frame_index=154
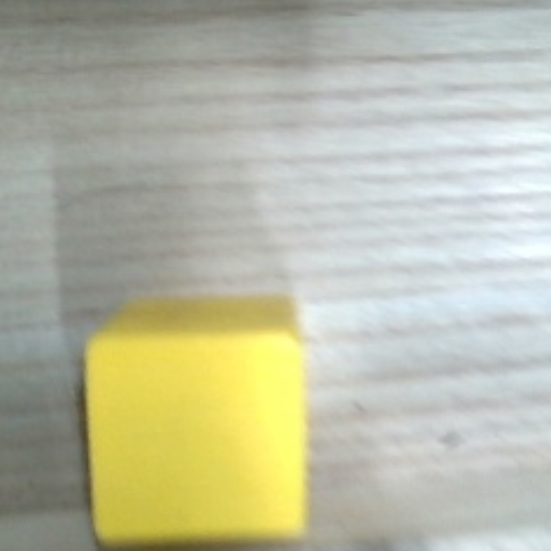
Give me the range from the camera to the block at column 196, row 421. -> 20.8 centimeters.
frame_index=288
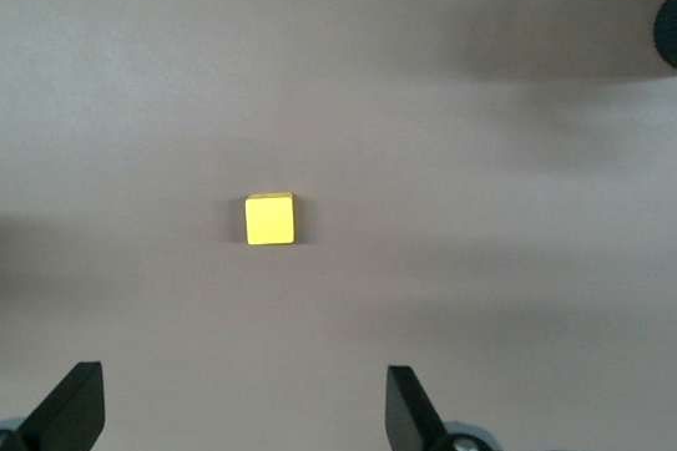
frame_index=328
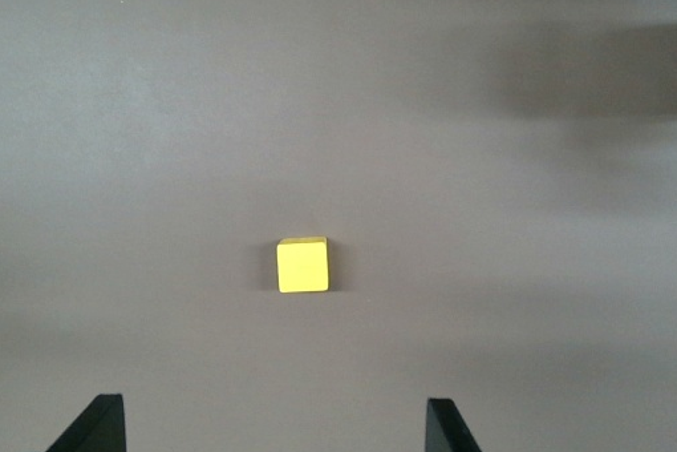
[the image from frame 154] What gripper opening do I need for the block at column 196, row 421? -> 5.2 centimeters.
